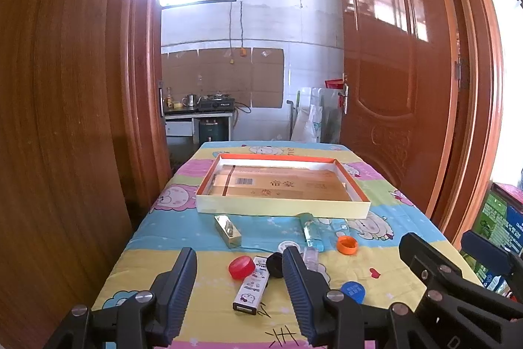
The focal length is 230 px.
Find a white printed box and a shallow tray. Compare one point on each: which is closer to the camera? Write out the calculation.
White printed box: pixel (252, 287), depth ≈ 22.6 cm
Shallow tray: pixel (280, 208), depth ≈ 36.1 cm
Comparison: 22.6 < 36.1
Closer: white printed box
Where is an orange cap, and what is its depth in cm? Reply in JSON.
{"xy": [347, 244], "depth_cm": 29.5}
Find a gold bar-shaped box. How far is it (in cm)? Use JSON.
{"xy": [228, 229], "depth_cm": 31.1}
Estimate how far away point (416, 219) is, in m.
0.346
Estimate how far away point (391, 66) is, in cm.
68.4
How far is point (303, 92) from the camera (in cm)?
221.4
